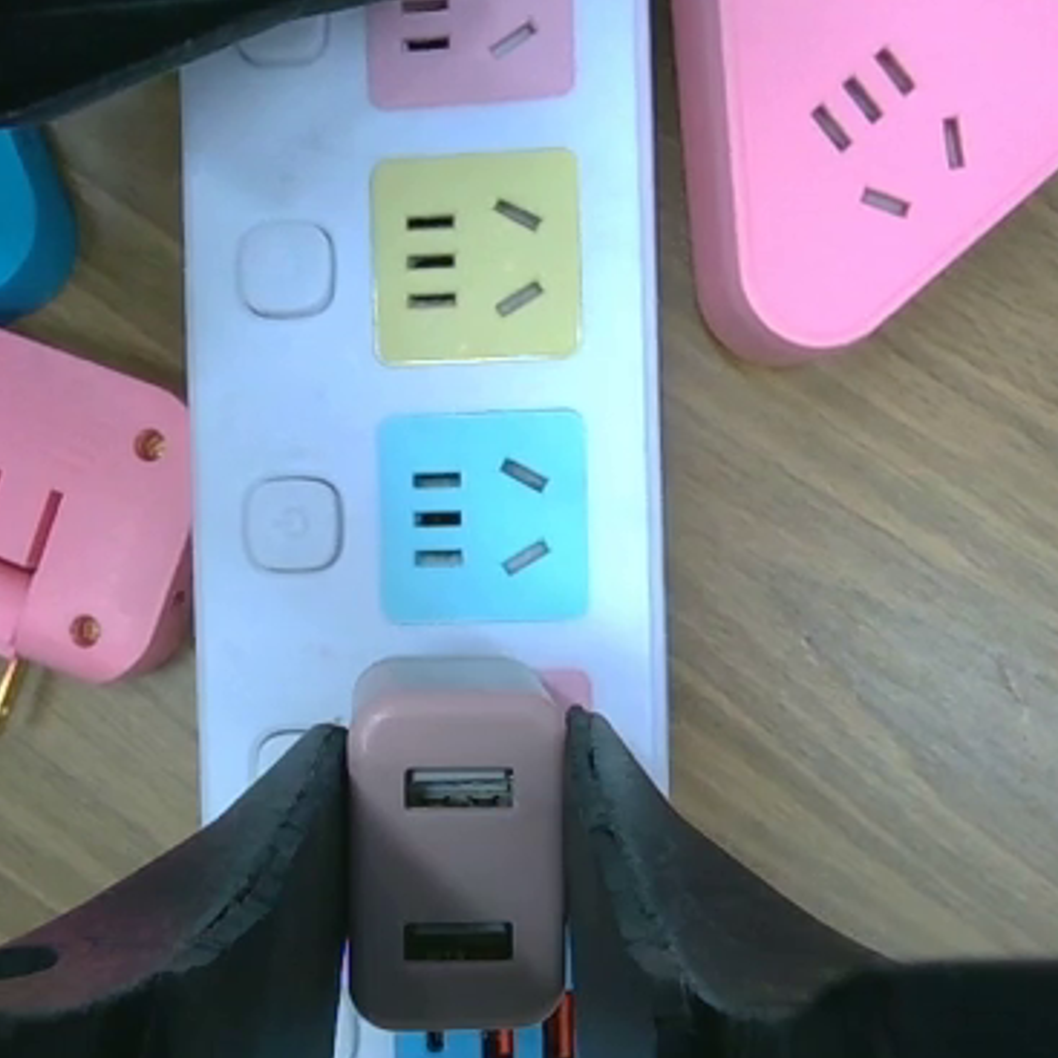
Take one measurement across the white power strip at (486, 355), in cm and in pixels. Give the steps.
Actual span ≈ 7.2 cm
Endpoints: (192, 362), (656, 351)
Span in the image = √((656 − 192)² + (362 − 351)²) = 464 px
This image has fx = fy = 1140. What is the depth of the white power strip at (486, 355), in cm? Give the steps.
Distance = focal length × actual span / span in the image = 1140 × 7.2 / 464 = 17.7 cm
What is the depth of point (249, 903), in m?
0.088
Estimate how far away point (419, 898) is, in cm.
12.9
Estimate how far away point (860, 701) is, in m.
0.204
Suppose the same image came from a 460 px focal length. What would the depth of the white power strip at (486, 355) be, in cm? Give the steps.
Distance = focal length × actual span / span in the image = 460 × 7.2 / 464 = 7.1 cm
